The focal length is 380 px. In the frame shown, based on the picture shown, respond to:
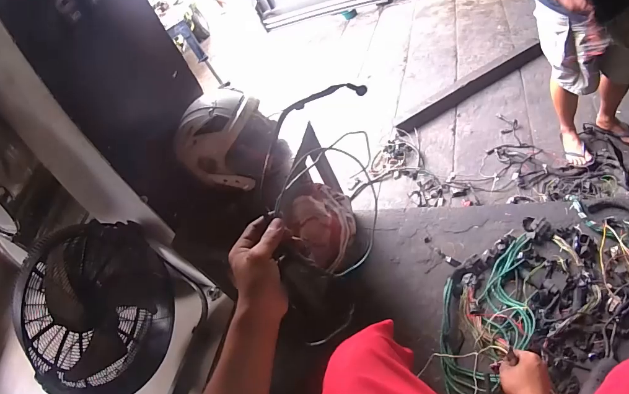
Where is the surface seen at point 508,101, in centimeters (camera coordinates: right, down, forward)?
(108.7, -53.3, 191.1)

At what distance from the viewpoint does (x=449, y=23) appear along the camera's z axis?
108.97 inches

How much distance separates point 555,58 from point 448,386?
1171 mm

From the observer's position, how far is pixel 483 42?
241.3cm

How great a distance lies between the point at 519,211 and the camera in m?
1.126

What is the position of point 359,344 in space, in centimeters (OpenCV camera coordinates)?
(6.9, 23.4, 57.2)

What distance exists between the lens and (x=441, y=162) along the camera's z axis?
189.0 centimetres

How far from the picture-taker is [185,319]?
3.955 feet

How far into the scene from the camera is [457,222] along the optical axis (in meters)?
1.214

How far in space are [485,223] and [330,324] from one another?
60.3 centimetres

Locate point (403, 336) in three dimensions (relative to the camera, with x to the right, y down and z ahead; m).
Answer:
(0.247, 0.398, 1.016)

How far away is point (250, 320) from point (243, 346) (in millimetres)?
31

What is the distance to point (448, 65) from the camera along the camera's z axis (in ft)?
7.879

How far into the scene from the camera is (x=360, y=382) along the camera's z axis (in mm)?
510

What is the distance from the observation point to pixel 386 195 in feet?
6.519
